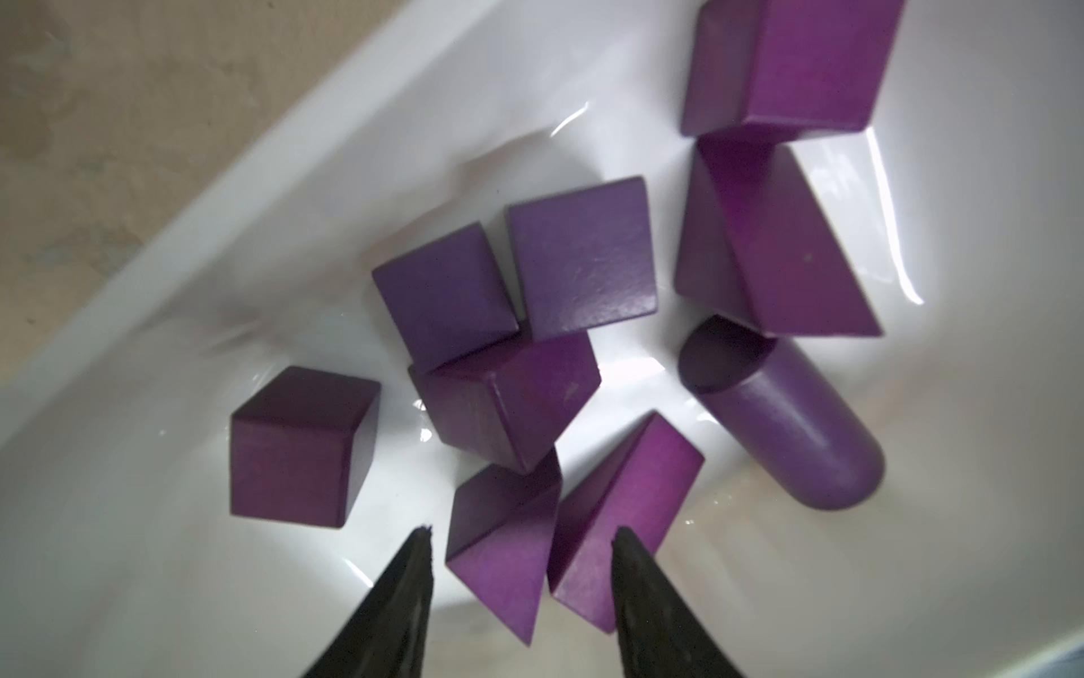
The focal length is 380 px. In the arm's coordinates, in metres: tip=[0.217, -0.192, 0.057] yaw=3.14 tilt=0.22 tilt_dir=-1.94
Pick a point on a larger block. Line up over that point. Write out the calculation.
Larger block: at (788, 60)
Spot straight below the gripper: (521, 512)
Gap right in the picture: about 0.054 m
Gap up in the picture: about 0.102 m
Picture right, in the arm's axes = (cos(yaw), sin(yaw)) = (cos(3.14), sin(3.14)) = (-1.000, 0.002)
Picture up, in the arm's axes = (-sin(yaw), cos(yaw)) = (-0.002, -1.000)
Move = gap right * picture right + gap up * picture up = 0.054 * (-1.000, 0.002) + 0.102 * (-0.002, -1.000) = (-0.054, -0.102) m
Goal = tip + move = (0.217, -0.192) + (-0.054, -0.102) = (0.163, -0.294) m
Length of the move = sqrt((-0.054)^2 + (-0.102)^2) = 0.115 m
Lined up before the move (within 0.02 m)? 0.115 >= 0.02, so no
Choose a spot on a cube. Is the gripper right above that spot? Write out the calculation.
Cube: at (302, 429)
Spot straight below the gripper: (521, 512)
Gap right in the picture: about -0.054 m
Gap up in the picture: about 0.028 m
Picture right, in the arm's axes = (cos(yaw), sin(yaw)) = (cos(3.14), sin(3.14)) = (-1.000, 0.002)
Picture up, in the arm's axes = (-sin(yaw), cos(yaw)) = (-0.002, -1.000)
Move = gap right * picture right + gap up * picture up = -0.054 * (-1.000, 0.002) + 0.028 * (-0.002, -1.000) = (0.054, -0.028) m
Goal = tip + move = (0.217, -0.192) + (0.054, -0.028) = (0.271, -0.220) m
Length of the move = sqrt(0.054^2 + (-0.028)^2) = 0.061 m
Lined up (within 0.02 m)? 0.061 >= 0.02, so no
